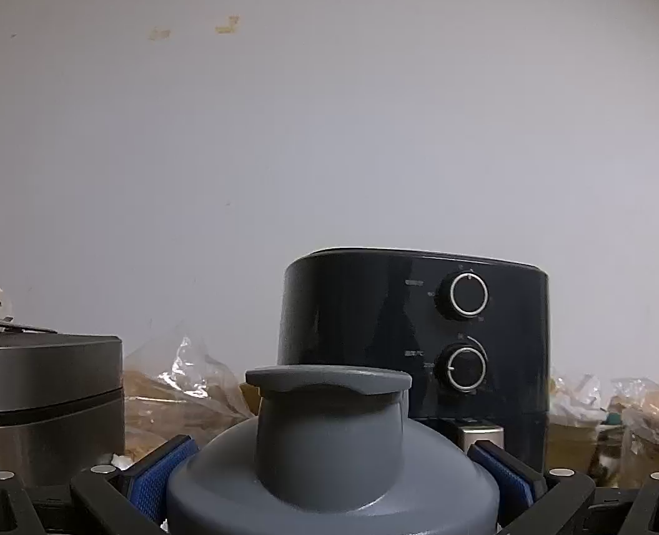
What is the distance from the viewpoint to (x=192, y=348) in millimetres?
593

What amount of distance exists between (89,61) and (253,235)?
517 mm

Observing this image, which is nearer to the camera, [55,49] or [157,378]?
[157,378]

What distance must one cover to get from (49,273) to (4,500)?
0.773 metres

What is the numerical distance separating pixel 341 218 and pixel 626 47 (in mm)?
1032

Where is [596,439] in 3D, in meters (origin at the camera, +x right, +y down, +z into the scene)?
(0.331, 0.199, 0.474)

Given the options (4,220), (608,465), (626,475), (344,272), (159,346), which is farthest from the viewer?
(4,220)

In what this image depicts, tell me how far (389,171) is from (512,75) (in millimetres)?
408

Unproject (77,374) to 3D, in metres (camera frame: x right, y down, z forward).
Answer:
(-0.199, 0.078, 0.321)

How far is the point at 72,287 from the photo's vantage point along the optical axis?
724 millimetres

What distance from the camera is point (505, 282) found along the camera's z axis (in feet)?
1.223

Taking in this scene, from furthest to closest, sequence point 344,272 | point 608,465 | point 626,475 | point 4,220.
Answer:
1. point 4,220
2. point 608,465
3. point 626,475
4. point 344,272

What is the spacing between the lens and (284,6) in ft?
2.848

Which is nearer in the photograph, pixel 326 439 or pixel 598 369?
pixel 326 439

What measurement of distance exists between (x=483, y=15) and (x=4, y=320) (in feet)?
3.609

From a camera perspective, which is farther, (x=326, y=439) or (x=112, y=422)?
(x=112, y=422)

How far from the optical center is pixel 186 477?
0.097 metres

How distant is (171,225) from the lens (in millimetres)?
768

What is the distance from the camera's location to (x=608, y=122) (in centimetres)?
96.6

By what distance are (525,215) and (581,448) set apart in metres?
0.521

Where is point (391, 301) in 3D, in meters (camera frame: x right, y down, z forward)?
(0.047, 0.025, 0.352)

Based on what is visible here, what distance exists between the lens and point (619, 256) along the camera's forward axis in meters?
0.914

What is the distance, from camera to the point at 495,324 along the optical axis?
36.0 centimetres
